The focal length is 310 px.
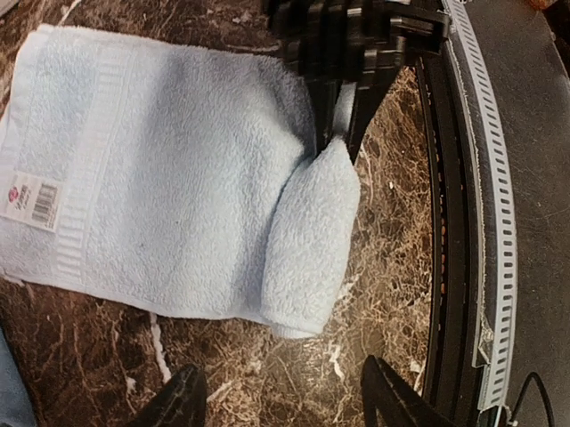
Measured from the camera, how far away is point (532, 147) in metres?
0.290

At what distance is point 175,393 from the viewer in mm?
67

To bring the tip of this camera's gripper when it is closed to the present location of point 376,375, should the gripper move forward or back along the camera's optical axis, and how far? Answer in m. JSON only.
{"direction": "back", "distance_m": 0.017}

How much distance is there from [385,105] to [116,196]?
0.218 m

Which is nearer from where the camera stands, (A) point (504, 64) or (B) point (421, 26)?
(B) point (421, 26)

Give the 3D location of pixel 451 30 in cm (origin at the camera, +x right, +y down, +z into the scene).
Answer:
(21.7, -22.8, 28.8)

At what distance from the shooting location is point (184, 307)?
0.539ft

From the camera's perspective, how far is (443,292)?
221 millimetres

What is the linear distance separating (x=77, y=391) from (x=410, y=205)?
27.5 cm

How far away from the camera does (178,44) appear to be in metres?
0.203

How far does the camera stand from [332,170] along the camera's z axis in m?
0.168

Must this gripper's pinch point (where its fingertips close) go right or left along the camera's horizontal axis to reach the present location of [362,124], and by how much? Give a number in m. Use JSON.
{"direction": "right", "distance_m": 0.046}

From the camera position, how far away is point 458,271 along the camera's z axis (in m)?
0.229

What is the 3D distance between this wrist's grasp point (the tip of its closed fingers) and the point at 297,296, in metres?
0.056

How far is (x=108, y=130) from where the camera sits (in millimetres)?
175

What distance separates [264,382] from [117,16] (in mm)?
303

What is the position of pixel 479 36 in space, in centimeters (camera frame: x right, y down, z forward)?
(28.0, -24.7, 30.8)

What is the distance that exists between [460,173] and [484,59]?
0.196 metres

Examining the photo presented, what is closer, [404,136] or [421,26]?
[421,26]

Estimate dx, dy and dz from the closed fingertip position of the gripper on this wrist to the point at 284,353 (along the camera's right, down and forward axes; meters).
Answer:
(0.002, 0.036, 0.091)

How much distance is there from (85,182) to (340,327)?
7.63 inches

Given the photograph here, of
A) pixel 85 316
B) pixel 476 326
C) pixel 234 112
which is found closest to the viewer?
pixel 85 316

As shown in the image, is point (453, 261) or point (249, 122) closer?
point (249, 122)

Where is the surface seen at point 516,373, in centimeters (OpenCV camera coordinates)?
(25.6, 17.0, 22.7)

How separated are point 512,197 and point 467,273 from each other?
114 mm

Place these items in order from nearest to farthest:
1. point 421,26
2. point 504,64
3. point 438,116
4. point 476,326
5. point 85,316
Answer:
point 421,26, point 85,316, point 476,326, point 438,116, point 504,64

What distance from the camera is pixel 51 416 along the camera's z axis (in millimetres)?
135
